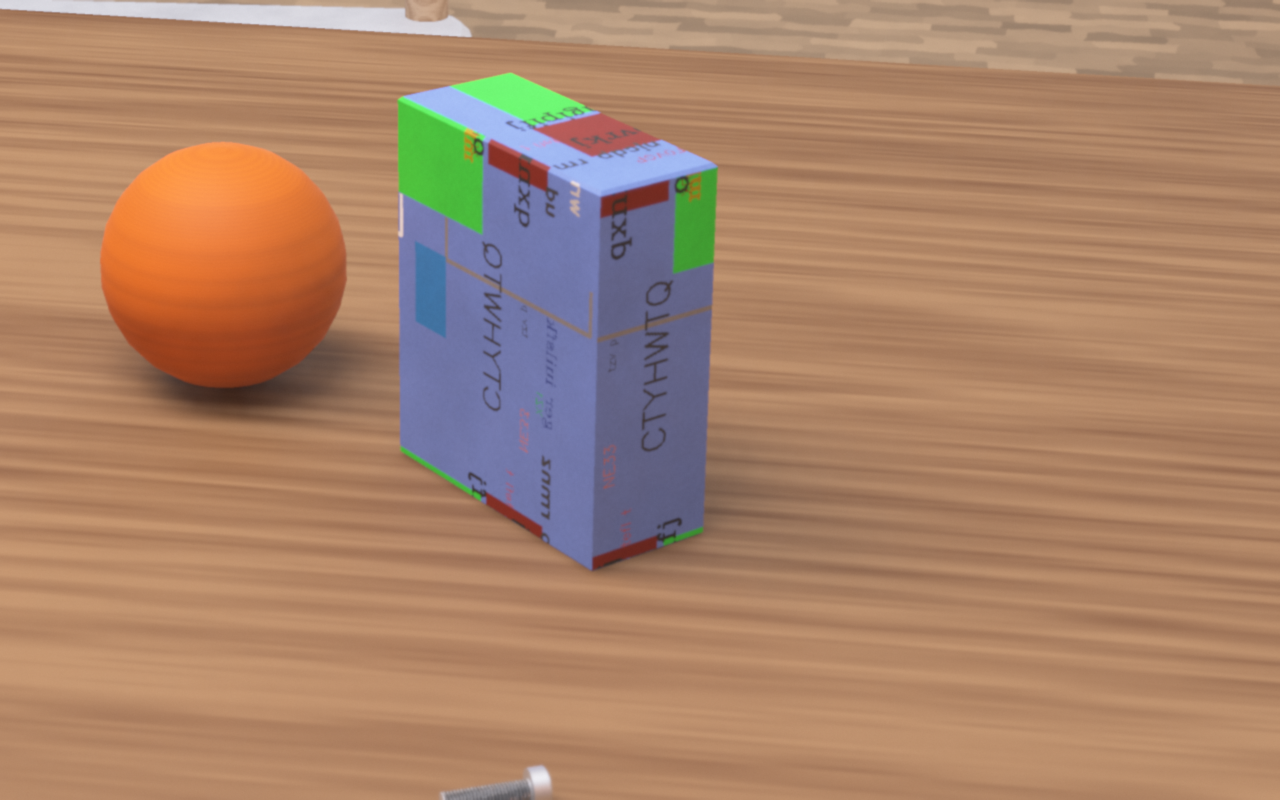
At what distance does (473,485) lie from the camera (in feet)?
2.09

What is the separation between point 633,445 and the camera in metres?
0.60

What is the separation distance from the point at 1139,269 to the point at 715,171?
214mm

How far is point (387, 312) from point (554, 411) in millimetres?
136

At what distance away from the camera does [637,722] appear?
556 mm

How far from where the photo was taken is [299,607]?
23.37 inches

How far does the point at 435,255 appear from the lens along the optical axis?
2.059ft

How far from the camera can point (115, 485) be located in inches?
25.24

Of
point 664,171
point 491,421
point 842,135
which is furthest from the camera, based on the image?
point 842,135

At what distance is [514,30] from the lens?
3392 millimetres

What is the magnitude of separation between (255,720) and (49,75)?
388 millimetres

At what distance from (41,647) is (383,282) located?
7.79 inches

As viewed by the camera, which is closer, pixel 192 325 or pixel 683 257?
pixel 683 257

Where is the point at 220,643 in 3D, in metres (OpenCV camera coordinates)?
(-0.083, 0.048, 0.579)

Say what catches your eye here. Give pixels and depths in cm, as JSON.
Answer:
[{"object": "ball", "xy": [223, 265], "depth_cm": 65.5}]

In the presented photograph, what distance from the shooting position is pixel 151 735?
1.796 ft

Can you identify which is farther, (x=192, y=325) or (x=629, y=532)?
(x=192, y=325)

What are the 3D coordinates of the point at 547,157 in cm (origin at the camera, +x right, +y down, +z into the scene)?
(-1.9, -4.9, 59.2)
